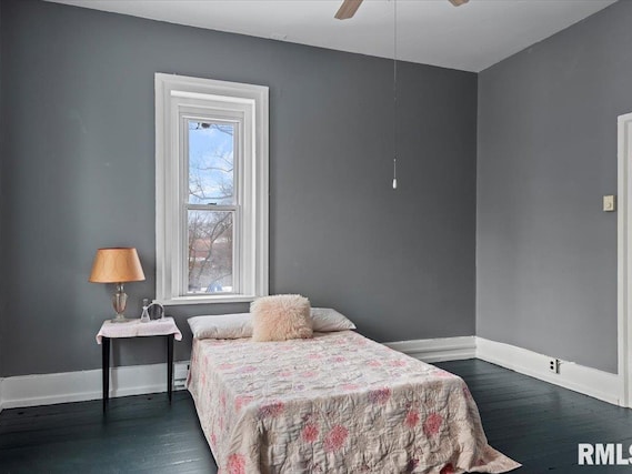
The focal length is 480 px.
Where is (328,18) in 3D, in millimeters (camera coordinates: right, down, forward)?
(96, -1714, 3796)

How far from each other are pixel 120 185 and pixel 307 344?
187cm

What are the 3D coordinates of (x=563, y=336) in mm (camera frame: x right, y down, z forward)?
(2035, 821, 3990)

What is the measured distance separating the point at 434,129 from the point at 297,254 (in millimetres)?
1886

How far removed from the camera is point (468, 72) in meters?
4.93

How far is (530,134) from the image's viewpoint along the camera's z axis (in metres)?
4.33

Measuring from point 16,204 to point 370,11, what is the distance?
2.98 m

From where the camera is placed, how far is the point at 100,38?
368 cm

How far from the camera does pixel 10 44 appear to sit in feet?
11.3

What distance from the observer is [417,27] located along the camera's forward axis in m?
3.96

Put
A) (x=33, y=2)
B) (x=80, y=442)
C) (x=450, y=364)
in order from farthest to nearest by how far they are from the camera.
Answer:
(x=450, y=364), (x=33, y=2), (x=80, y=442)

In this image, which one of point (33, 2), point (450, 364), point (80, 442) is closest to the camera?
point (80, 442)

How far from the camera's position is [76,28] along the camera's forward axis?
3.62 metres

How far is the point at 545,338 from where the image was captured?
4152 mm

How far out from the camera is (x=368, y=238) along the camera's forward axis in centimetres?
451

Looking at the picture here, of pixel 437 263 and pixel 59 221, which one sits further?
pixel 437 263

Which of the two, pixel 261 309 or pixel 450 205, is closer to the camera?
pixel 261 309

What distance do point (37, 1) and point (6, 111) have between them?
844 mm

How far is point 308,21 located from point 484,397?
10.5 feet

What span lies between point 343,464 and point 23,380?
99.9 inches

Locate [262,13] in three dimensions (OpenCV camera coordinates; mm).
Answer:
(-410, -1715, 3718)

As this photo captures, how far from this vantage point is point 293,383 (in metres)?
2.50

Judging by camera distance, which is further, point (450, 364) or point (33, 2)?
point (450, 364)
